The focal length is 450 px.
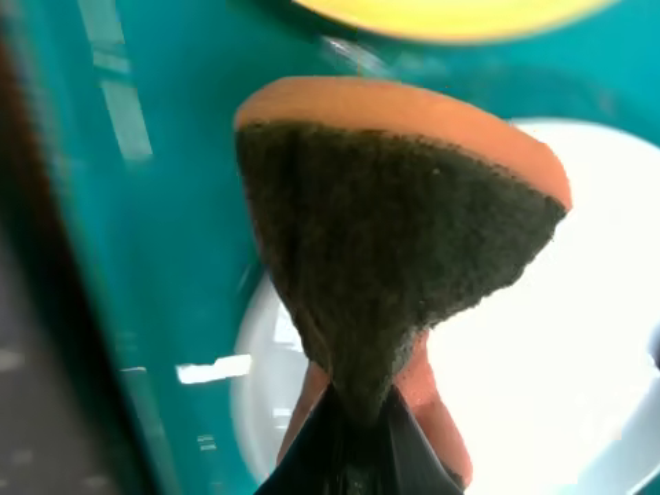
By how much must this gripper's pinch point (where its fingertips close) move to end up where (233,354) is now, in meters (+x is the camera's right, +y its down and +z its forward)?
(-0.040, 0.004, 0.068)

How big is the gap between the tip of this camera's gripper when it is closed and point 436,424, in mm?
20

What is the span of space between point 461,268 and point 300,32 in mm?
93

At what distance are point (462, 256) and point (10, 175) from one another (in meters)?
0.133

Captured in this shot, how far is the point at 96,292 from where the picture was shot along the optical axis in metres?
0.150

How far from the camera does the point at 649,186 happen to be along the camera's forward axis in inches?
5.96

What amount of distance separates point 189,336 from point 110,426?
0.156ft

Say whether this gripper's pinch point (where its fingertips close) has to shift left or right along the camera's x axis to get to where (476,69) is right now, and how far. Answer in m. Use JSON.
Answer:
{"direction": "right", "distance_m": 0.041}

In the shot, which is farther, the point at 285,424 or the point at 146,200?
the point at 285,424

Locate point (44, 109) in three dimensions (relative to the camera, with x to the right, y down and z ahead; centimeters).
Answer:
(-8.0, -3.9, 13.0)

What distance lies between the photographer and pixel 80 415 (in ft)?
0.544

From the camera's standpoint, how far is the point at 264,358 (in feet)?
0.537

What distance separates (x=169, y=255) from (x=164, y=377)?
0.150ft

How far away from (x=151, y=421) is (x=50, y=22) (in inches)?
5.20

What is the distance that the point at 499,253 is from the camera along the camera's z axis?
0.242ft

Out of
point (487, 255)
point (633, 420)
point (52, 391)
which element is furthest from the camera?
point (633, 420)

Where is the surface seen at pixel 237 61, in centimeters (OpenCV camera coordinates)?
(-2.7, -5.5, 13.3)

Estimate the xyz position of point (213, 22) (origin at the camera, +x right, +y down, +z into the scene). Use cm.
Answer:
(-3.3, -6.4, 12.9)

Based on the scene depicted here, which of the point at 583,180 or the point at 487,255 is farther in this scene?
the point at 583,180

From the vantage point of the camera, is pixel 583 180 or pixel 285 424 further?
pixel 285 424

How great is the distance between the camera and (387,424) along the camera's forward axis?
7.2 cm

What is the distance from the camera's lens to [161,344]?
0.520ft

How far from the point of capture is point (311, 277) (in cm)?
7.4

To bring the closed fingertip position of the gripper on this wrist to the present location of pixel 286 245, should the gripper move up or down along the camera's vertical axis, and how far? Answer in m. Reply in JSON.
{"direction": "up", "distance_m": 0.034}

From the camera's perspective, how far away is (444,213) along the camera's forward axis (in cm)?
6.9

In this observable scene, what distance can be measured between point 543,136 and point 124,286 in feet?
0.477

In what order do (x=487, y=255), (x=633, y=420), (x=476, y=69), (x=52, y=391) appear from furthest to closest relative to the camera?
(x=633, y=420)
(x=52, y=391)
(x=476, y=69)
(x=487, y=255)
